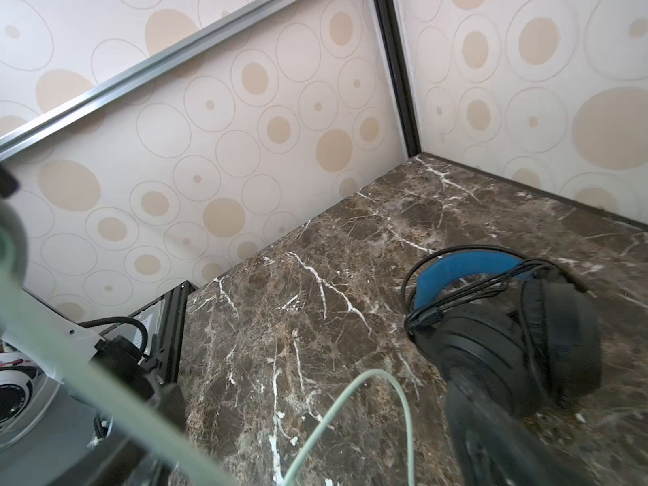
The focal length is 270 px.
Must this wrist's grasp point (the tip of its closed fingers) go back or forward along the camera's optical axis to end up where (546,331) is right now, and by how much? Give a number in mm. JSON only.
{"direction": "forward", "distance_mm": 141}

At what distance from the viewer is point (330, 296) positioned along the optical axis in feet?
1.607

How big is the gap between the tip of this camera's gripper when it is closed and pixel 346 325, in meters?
0.348

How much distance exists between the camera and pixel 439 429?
29.4cm

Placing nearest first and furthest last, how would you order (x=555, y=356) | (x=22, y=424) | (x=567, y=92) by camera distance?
(x=555, y=356) < (x=567, y=92) < (x=22, y=424)

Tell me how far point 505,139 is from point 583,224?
0.208 m

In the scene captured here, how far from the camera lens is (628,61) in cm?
32.8

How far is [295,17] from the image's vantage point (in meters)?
0.573

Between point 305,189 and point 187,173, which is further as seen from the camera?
point 305,189

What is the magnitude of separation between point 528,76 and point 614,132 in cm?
14.0

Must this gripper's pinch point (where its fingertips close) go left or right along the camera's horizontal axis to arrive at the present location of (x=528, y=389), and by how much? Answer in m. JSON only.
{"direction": "right", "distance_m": 0.171}

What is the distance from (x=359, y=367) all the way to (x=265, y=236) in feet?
1.577

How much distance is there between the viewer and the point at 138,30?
0.494 metres

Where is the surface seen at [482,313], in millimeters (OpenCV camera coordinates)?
(148, 61, 260)

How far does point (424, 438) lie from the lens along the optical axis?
0.293 meters

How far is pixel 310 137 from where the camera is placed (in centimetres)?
69.3

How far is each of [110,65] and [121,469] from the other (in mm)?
671

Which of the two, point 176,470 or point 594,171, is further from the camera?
point 594,171

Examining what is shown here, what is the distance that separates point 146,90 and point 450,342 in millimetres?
667

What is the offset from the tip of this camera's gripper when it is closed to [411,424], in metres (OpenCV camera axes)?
(0.097, 0.134, 0.205)

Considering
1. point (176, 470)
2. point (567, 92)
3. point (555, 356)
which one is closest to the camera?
point (555, 356)

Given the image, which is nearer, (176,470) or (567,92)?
(176,470)

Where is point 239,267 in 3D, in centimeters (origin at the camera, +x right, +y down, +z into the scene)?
(-21.3, 5.7, 68.5)

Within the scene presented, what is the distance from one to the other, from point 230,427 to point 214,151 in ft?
1.713

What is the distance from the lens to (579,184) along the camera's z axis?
0.445 meters

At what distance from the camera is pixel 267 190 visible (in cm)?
71.2

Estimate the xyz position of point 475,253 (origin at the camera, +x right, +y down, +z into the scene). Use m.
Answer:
(0.207, 0.014, 0.378)
